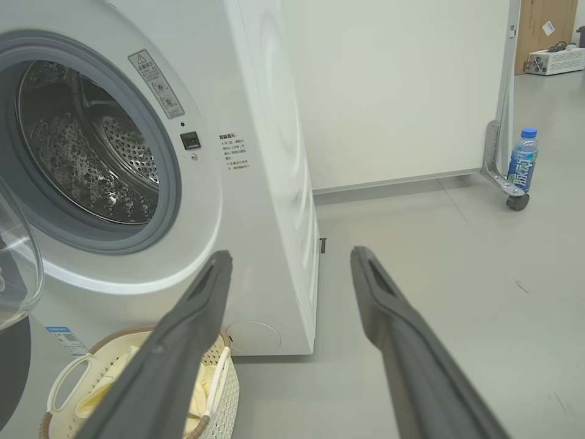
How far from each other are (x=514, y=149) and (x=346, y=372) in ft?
2.82

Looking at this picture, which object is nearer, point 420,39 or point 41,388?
point 41,388

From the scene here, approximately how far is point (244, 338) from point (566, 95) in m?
2.21

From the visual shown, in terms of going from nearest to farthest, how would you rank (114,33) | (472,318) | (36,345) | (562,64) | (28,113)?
(114,33) < (28,113) < (472,318) < (36,345) < (562,64)

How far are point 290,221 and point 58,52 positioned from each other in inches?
14.83

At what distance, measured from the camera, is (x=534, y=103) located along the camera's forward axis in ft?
5.44

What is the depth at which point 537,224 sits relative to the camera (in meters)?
0.83

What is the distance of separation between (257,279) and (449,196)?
819 millimetres

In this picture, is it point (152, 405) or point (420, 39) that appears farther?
point (420, 39)

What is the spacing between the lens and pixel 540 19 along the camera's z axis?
2.03 metres

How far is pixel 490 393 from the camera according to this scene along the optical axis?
0.49 metres

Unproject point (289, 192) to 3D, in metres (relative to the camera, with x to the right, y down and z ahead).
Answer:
(-0.005, -0.047, 0.521)

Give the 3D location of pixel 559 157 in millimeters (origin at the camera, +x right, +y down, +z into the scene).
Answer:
(996, -231, 1105)

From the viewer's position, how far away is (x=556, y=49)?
2039 mm

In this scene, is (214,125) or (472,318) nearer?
(214,125)

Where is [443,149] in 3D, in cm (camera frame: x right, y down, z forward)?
(49.4, -22.8, 98.6)

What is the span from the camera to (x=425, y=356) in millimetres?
69

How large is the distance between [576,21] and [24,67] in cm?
320.1

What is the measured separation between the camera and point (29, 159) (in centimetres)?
51.2

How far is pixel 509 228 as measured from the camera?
0.83 meters

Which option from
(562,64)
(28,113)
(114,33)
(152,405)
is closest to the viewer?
(152,405)

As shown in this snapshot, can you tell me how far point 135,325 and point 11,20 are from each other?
0.52m

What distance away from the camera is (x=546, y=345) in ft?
1.79
